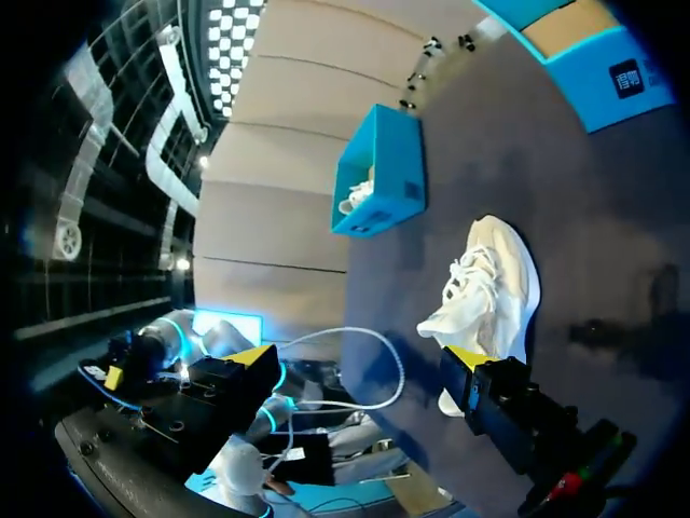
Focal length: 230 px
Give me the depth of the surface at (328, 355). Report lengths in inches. ~88.1 inches.
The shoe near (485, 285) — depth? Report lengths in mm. ~239 millimeters.
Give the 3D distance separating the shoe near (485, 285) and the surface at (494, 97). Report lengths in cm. ~37.5 centimeters.
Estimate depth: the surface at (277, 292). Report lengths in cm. ~194.9 centimeters.
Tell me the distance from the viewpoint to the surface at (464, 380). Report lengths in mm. ~77 millimeters.
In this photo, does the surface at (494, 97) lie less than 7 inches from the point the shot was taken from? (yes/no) No.
